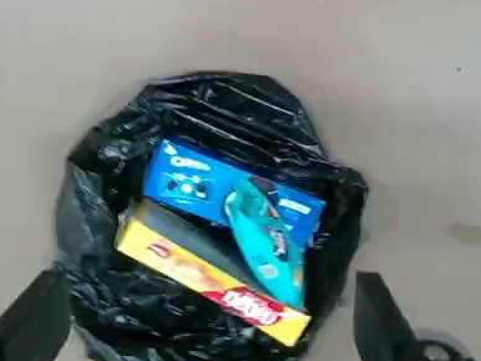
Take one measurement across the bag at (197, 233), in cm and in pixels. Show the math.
Real size ≈ 32.5 cm
Edge pixels: (86, 132), (310, 336)
Size in pixels = √((310 - 86)² + (336 - 132)²) = 303 px
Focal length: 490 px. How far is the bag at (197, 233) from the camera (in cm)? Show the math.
Depth = focal length × real size / size in pixels = 490 × 32.5 / 303 = 52.6 cm
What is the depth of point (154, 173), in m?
0.49
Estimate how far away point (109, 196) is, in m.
0.50
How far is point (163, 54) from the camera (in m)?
0.52
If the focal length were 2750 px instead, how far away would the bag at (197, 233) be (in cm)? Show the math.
Depth = focal length × real size / size in pixels = 2750 × 32.5 / 303 = 295.0 cm
